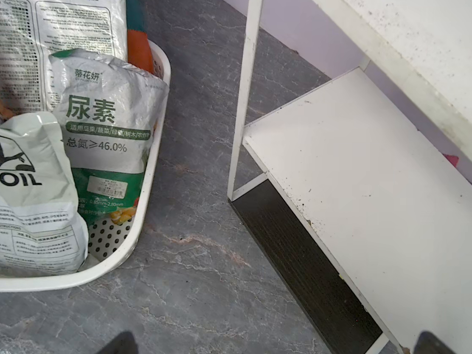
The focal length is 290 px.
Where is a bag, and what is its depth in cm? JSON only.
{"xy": [108, 108], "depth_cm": 30.0}
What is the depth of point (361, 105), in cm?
35.5
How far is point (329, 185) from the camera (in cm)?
29.6
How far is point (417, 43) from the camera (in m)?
0.13
